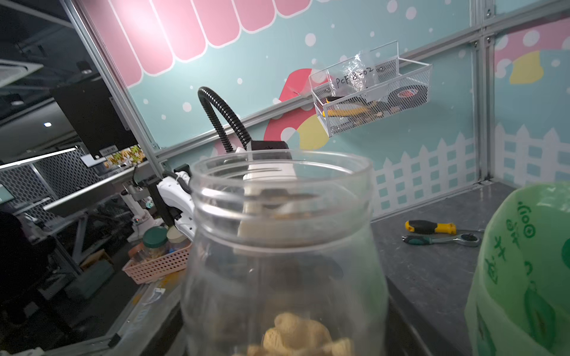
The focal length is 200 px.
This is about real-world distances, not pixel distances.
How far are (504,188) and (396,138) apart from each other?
321 mm

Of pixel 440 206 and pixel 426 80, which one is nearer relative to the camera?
pixel 426 80

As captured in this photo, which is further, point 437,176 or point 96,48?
point 437,176

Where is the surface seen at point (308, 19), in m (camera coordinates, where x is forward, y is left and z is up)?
(0.554, -0.077, 0.396)

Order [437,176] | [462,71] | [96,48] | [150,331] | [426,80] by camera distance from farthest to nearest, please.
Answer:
1. [437,176]
2. [462,71]
3. [96,48]
4. [426,80]
5. [150,331]

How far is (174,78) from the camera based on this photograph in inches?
23.30

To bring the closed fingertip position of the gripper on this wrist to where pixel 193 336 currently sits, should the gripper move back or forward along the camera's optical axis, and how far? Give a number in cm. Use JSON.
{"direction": "back", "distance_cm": 2.6}

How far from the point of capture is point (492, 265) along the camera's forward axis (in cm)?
17.4

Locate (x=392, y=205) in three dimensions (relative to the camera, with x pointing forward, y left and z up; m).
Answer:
(0.729, -0.412, -0.113)

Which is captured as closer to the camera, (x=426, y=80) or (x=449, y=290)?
(x=449, y=290)

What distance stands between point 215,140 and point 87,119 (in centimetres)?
43.5

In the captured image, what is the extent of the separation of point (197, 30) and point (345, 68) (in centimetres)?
42.4

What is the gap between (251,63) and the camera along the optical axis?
1.913 feet

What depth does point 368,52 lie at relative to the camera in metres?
0.530

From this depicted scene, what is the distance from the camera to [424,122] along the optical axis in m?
0.641

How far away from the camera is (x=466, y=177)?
69.9 centimetres

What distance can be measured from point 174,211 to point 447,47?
82.3 centimetres

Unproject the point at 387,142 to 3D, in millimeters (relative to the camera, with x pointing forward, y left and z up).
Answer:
(659, -355, 92)

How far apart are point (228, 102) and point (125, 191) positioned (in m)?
0.557

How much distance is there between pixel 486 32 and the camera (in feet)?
1.747

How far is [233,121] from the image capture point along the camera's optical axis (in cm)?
20.1

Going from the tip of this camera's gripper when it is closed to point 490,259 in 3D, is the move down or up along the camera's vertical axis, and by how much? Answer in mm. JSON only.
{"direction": "down", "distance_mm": 21}

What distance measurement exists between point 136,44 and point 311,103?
0.529 metres

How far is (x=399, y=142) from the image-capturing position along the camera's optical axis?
25.96 inches

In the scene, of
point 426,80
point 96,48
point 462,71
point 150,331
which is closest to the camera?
point 150,331

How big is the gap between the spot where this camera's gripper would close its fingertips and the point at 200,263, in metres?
0.040

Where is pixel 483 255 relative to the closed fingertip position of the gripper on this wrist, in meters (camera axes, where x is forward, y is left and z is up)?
(0.081, -0.179, -0.018)
